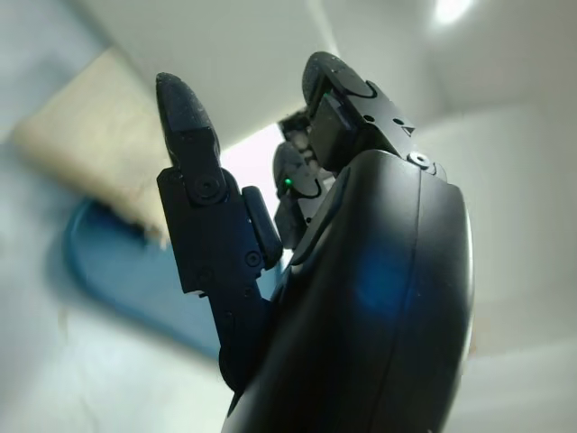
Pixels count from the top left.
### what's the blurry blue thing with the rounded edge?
It's a flat blue object with a rounded corner, possibly a tray or board, too blurred to be sure.

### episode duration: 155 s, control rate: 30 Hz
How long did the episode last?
The episode lasted 155 s.

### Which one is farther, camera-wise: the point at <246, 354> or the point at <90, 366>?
point at <90, 366>

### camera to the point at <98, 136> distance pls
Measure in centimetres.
16.1

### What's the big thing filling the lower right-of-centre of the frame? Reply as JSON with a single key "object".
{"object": "black robotic hand"}

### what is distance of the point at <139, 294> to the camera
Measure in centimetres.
17.2

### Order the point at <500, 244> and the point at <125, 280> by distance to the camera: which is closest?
point at <125, 280>

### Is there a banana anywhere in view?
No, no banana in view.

